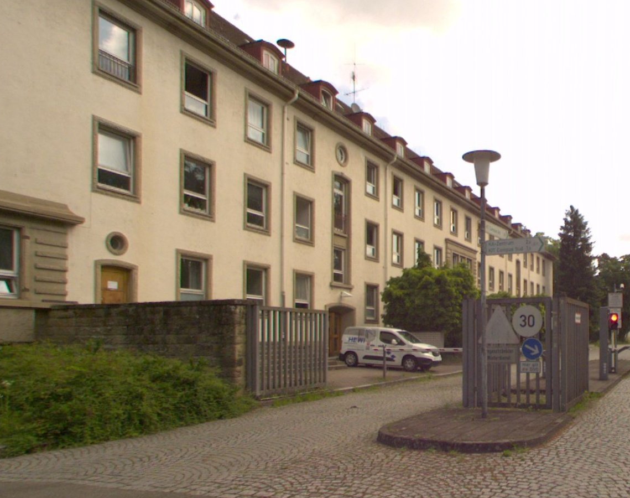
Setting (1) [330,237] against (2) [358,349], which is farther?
(1) [330,237]

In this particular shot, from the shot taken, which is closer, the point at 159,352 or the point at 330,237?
the point at 159,352

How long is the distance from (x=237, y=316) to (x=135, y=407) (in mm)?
3410

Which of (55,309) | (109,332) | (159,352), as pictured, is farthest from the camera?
(55,309)

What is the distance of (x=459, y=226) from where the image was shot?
41.7 meters

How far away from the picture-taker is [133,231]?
20.0 metres

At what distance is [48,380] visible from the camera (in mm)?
10648

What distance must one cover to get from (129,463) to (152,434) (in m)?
3.00

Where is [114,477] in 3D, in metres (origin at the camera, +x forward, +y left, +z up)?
(6.67, 2.13, -2.55)

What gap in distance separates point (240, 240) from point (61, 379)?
1363 centimetres

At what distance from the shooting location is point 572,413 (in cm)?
840

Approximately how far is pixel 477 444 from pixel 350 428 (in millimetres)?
3007

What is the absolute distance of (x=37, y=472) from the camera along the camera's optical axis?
7620mm

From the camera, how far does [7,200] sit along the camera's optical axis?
17.2 meters

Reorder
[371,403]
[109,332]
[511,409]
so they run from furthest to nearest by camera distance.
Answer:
[109,332], [371,403], [511,409]

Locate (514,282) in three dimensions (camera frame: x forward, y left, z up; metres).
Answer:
(53.07, -20.44, -3.01)

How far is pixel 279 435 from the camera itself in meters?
8.70

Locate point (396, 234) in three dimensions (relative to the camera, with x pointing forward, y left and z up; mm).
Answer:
(33928, -5167, 932)

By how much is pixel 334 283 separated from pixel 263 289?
4.68 metres

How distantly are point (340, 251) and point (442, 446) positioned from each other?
24.5 meters

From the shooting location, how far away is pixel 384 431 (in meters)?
7.36

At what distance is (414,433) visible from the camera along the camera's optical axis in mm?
7051

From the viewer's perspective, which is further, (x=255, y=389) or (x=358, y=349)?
(x=358, y=349)
